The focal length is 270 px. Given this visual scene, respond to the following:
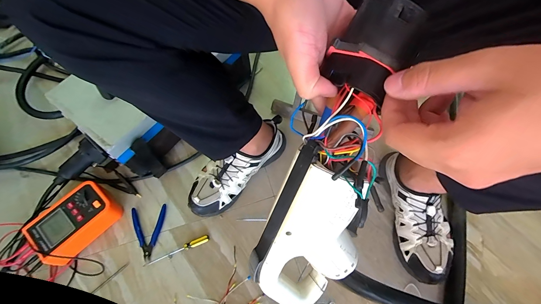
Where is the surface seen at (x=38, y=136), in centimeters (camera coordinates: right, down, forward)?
(-64.0, -4.1, 73.3)

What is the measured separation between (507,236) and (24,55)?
1425 mm

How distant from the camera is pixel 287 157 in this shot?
681 mm

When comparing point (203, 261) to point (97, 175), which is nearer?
point (203, 261)

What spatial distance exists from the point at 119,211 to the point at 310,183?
54.4 cm

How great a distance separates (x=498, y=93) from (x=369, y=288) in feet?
1.197

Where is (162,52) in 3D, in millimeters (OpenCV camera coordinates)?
(-118, -109, 293)

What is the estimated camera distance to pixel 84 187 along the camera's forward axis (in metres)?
0.607

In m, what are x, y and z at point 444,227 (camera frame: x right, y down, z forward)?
(0.352, 0.153, 0.538)

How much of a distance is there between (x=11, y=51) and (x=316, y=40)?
117.2 cm

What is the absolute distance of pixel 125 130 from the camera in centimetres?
53.8

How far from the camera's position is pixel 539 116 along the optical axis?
0.130 metres

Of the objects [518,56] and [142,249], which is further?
[142,249]

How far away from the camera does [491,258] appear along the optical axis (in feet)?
1.847

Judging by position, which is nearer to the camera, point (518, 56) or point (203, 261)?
point (518, 56)

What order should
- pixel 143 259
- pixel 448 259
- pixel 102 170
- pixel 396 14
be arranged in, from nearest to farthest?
pixel 396 14
pixel 448 259
pixel 143 259
pixel 102 170

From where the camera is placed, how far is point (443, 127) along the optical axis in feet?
0.515

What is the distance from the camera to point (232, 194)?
0.598m

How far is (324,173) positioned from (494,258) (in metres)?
0.580

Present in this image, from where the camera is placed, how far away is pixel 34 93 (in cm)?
78.9

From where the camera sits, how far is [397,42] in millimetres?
203

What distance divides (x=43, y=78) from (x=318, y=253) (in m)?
1.000

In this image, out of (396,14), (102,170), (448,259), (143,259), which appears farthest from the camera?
(102,170)
